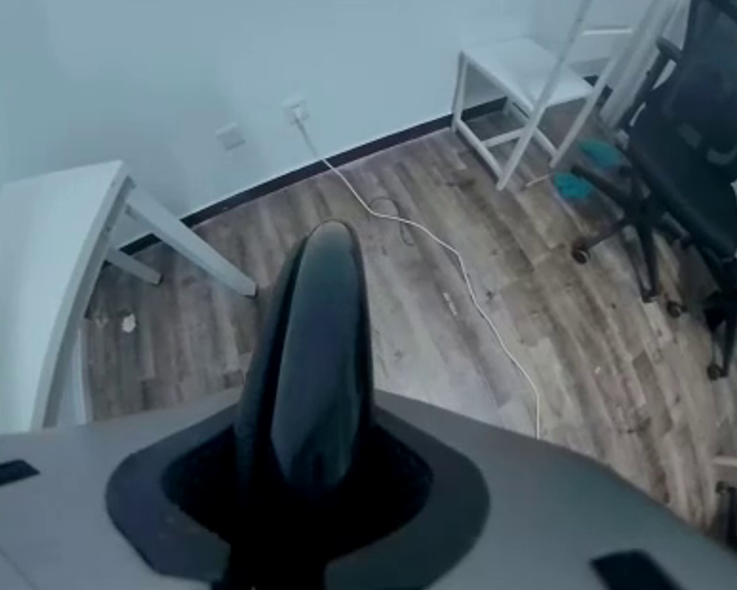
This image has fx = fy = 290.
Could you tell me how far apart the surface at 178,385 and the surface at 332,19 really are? approx. 1.393 m
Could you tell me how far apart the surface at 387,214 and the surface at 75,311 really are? approx. 1.062 m
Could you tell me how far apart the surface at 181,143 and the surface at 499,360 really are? approx. 1.346 m
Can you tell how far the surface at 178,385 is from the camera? approx. 0.970 m
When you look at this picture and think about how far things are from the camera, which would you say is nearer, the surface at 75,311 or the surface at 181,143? the surface at 75,311
